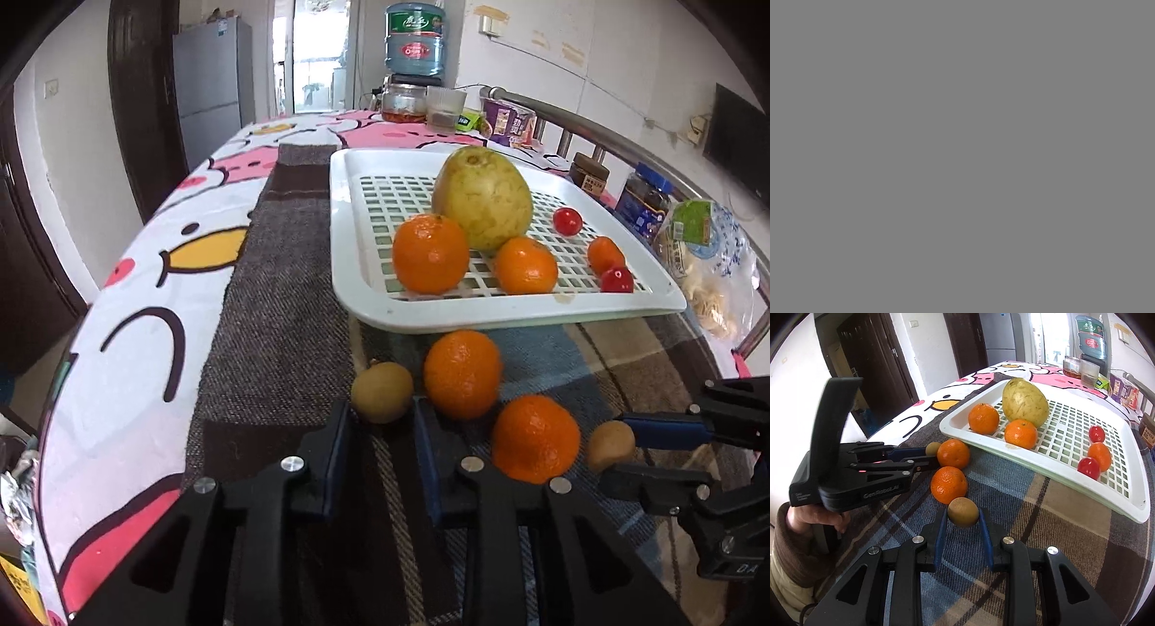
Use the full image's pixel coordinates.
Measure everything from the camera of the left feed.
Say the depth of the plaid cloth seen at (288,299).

Roughly 171 mm.

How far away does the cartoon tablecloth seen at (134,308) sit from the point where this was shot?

The depth is 167 mm.

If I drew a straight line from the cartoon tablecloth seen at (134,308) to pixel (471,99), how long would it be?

Close to 1338 mm.

